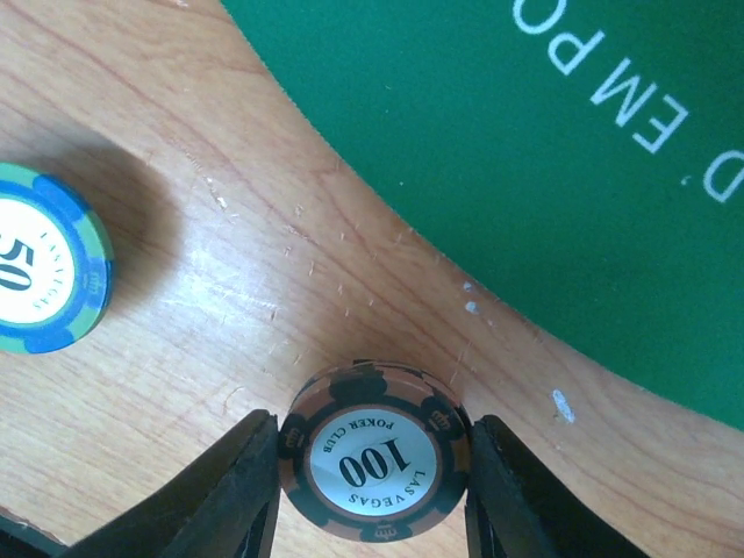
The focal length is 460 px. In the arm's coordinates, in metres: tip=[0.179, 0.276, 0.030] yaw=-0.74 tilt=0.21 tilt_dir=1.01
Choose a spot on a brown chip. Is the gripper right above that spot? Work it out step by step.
Brown chip: at (376, 451)
Spot straight below the gripper: (377, 439)
Error right in the image ≈ 0.000 m
Error up in the image ≈ 0.000 m
Image right, in the arm's axes = (cos(yaw), sin(yaw)) = (cos(-0.74), sin(-0.74)) = (0.738, -0.674)
Image up, in the arm's axes = (-sin(yaw), cos(yaw)) = (0.674, 0.738)
Move = error right · image right + error up · image up = 0.000 · (0.738, -0.674) + 0.000 · (0.674, 0.738) = (0.000, 0.000) m
Goal = tip + move = (0.179, 0.276) + (0.000, 0.000) = (0.179, 0.276) m
Length of the move = √(0.000² + 0.000²) = 0.000 m
Lined up (within 0.02 m)? 0.000 < 0.02, so yes
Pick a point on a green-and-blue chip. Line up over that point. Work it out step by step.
Green-and-blue chip: at (41, 273)
Spot straight below the gripper: (377, 439)
Error right in the image ≈ -0.068 m
Error up in the image ≈ 0.035 m
Image right, in the arm's axes = (cos(yaw), sin(yaw)) = (cos(-0.74), sin(-0.74)) = (0.738, -0.674)
Image up, in the arm's axes = (-sin(yaw), cos(yaw)) = (0.674, 0.738)
Move = error right · image right + error up · image up = -0.068 · (0.738, -0.674) + 0.035 · (0.674, 0.738) = (-0.027, 0.072) m
Goal = tip + move = (0.179, 0.276) + (-0.027, 0.072) = (0.152, 0.348) m
Length of the move = √((-0.027)² + 0.072²) = 0.077 m
Lined up already (within 0.02 m)? 0.077 ≥ 0.02, so no
